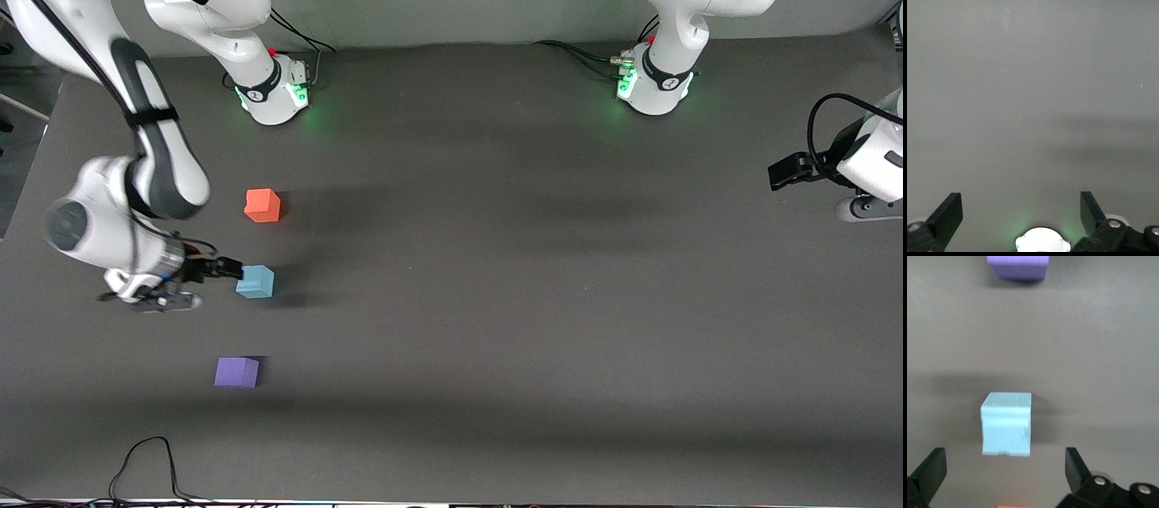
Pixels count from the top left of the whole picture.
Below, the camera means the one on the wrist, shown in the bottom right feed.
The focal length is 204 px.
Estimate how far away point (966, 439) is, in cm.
31.6
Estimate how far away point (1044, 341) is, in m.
0.272
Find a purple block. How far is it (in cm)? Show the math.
Location: (1018, 267)
Opposite edges: (991, 268), (1047, 268)
Size in pixels = 1047 - 991 = 56 px
Actual size: about 6.1 cm
Distance = focal length * actual size / size in pixels = 204 * 6.1 / 56 = 22.2 cm
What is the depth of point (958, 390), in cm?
29.8
